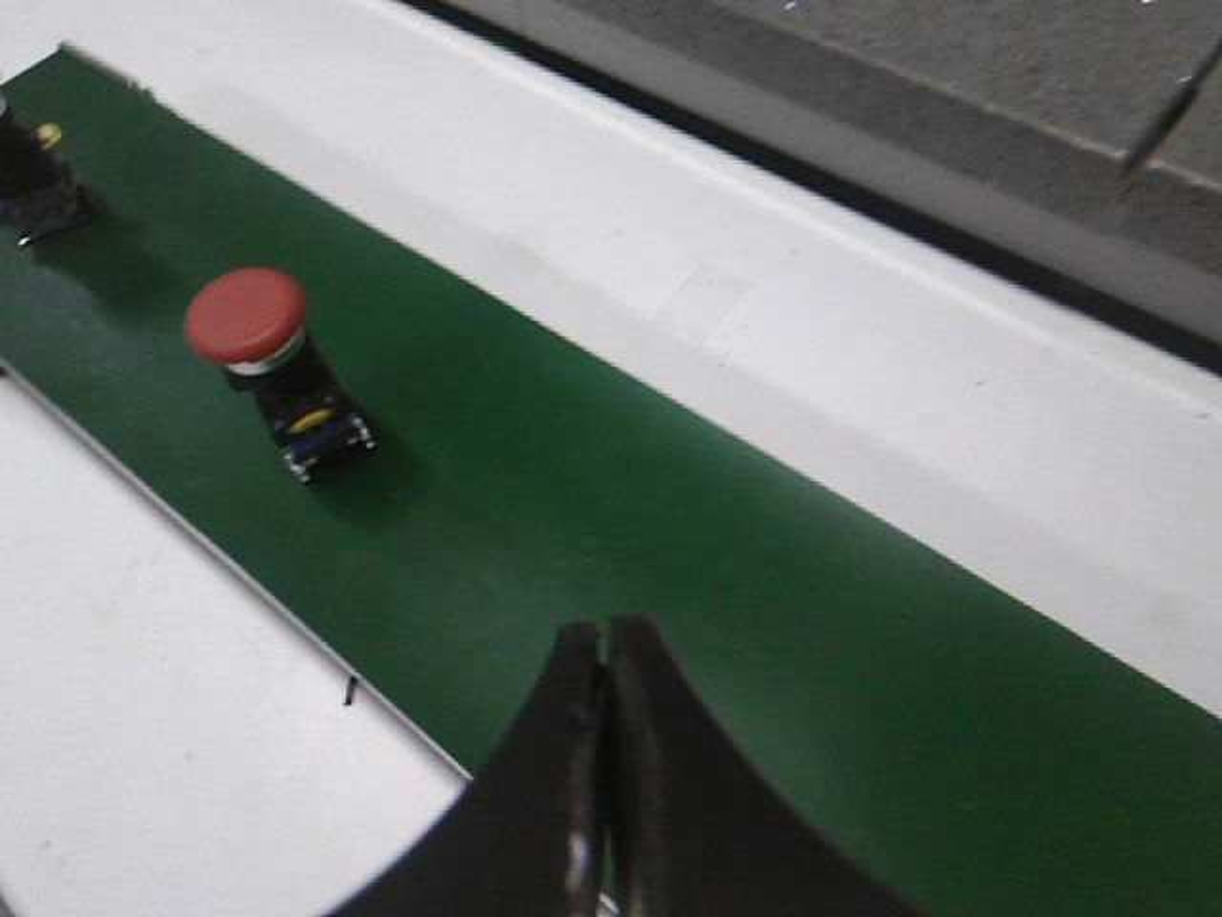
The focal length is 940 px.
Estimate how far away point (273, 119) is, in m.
0.576
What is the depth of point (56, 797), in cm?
35.6
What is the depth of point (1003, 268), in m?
0.462
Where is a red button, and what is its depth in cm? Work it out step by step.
Position in the image: (249, 314)
Opposite edges: (188, 316), (304, 316)
Apparent span = 304 - 188 = 116 px
True span ≈ 3.6 cm
Depth = focal length × true span / apparent span = 940 × 3.6 / 116 = 29.2 cm
